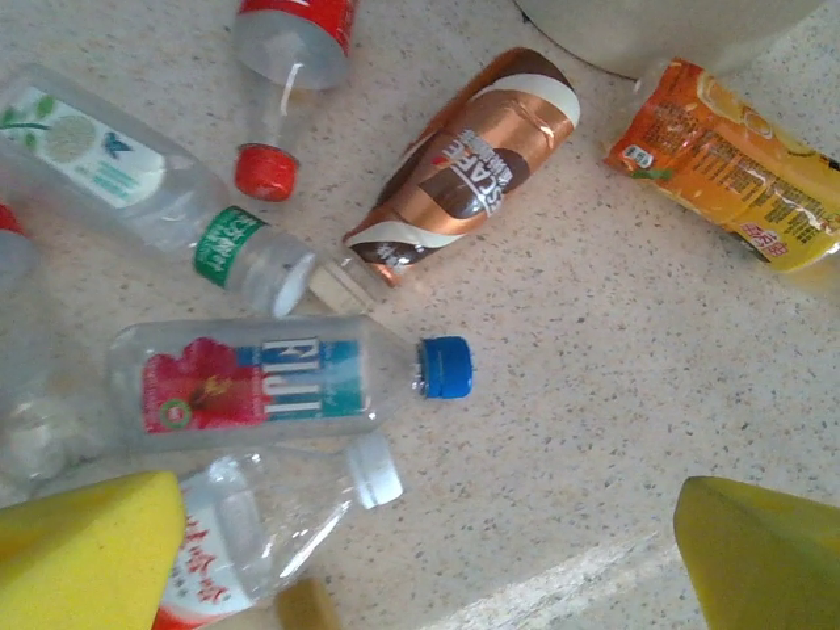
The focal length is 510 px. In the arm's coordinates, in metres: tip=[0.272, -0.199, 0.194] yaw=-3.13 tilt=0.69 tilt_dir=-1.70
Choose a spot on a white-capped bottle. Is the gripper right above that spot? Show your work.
White-capped bottle: at (264, 526)
Where the gripper would land: (392, 456)
Error right in the picture ≈ -0.052 m
Error up in the picture ≈ -0.027 m
Picture right, in the arm's axes = (cos(yaw), sin(yaw)) = (cos(-3.13), sin(-3.13)) = (-1.000, -0.012)
Picture up, in the arm's axes = (-sin(yaw), cos(yaw)) = (0.012, -1.000)
Move = error right × picture right + error up × picture up = -0.052 × (-1.000, -0.012) + (-0.027) × (0.012, -1.000) = (0.052, 0.028) m
Target = tip + move = (0.272, -0.199) + (0.052, 0.028) = (0.324, -0.171) m
Length of the move = √(0.052² + 0.028²) = 0.059 m
Lined up (within 0.02 m)? 0.059 ≥ 0.02, so no
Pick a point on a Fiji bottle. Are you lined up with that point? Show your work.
Fiji bottle: at (256, 381)
Where the gripper would land: (392, 456)
Error right in the picture ≈ -0.060 m
Error up in the picture ≈ 0.032 m
Picture right, in the arm's axes = (cos(yaw), sin(yaw)) = (cos(-3.13), sin(-3.13)) = (-1.000, -0.012)
Picture up, in the arm's axes = (-sin(yaw), cos(yaw)) = (0.012, -1.000)
Move = error right × picture right + error up × picture up = -0.060 × (-1.000, -0.012) + 0.032 × (0.012, -1.000) = (0.060, -0.031) m
Target = tip + move = (0.272, -0.199) + (0.060, -0.031) = (0.332, -0.230) m
Length of the move = √(0.060² + (-0.031)²) = 0.068 m
Lined up (within 0.02 m)? 0.068 ≥ 0.02, so no
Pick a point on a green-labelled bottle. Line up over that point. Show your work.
Green-labelled bottle: at (146, 184)
Where the gripper would land: (392, 456)
Error right in the picture ≈ -0.115 m
Error up in the picture ≈ 0.118 m
Picture right, in the arm's axes = (cos(yaw), sin(yaw)) = (cos(-3.13), sin(-3.13)) = (-1.000, -0.012)
Picture up, in the arm's axes = (-sin(yaw), cos(yaw)) = (0.012, -1.000)
Move = error right × picture right + error up × picture up = -0.115 × (-1.000, -0.012) + 0.118 × (0.012, -1.000) = (0.116, -0.117) m
Target = tip + move = (0.272, -0.199) + (0.116, -0.117) = (0.388, -0.316) m
Length of the move = √(0.116² + (-0.117)²) = 0.165 m
Lined up before moving (within 0.02 m)? 0.165 ≥ 0.02, so no
